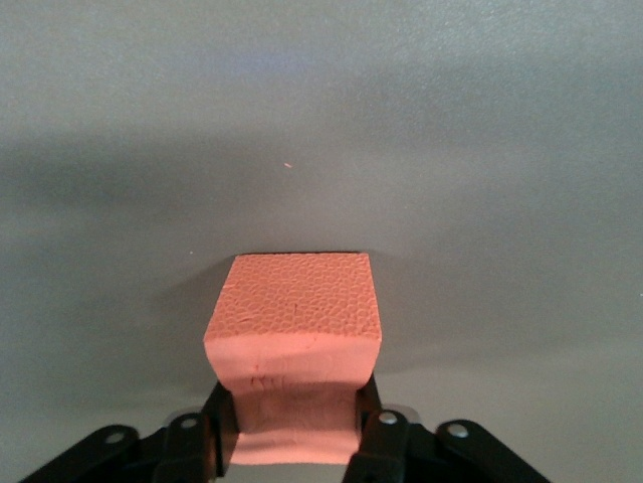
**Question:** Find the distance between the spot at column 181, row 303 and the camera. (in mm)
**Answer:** 188 mm

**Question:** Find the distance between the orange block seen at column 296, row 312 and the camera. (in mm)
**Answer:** 131 mm

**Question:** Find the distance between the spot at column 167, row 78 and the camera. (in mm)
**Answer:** 150 mm

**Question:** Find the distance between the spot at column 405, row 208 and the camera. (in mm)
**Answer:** 176 mm

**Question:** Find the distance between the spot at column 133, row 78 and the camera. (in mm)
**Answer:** 150 mm

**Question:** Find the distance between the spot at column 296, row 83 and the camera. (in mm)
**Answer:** 153 mm

